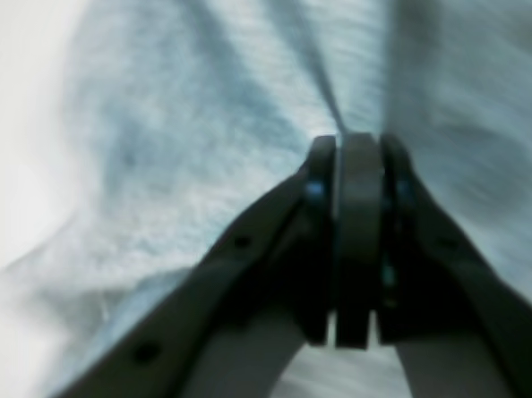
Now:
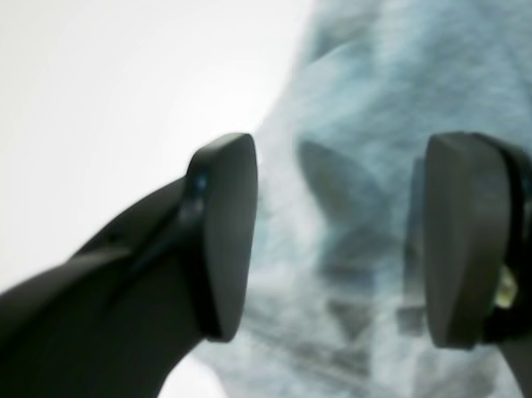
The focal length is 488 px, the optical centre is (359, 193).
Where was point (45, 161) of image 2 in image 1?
out of view
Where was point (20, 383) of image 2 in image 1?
on the gripper
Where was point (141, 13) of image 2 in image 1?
out of view
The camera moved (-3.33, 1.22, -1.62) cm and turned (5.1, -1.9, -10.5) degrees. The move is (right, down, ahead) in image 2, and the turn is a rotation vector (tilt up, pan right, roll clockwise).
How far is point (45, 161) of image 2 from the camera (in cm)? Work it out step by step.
Same point in image 1: out of view, so can't triangulate
Estimated depth ≈ 20.2 cm
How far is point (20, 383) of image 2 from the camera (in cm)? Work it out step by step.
Same point in image 1: it moves with the camera, so can't triangulate
Estimated depth ≈ 5.4 cm
